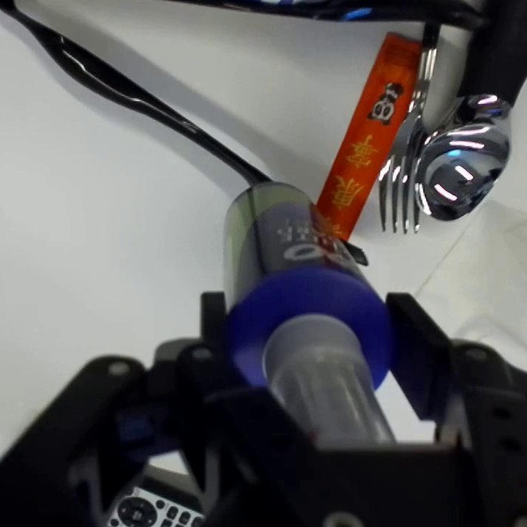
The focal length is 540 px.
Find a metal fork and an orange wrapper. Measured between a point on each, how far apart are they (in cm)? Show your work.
Metal fork: at (398, 170), depth ≈ 32.2 cm
Orange wrapper: at (382, 107), depth ≈ 31.4 cm
Difference across the image ≈ 3.8 cm
Depth difference = 32.2 - 31.4 = 0.8 cm
Straight-line distance = sqrt(difference across the image^2 + depth difference^2) = sqrt(3.8^2 + 0.8^2) = 3.9 cm
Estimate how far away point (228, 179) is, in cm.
34.1
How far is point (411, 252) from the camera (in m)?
0.343
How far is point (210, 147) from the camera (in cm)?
32.0
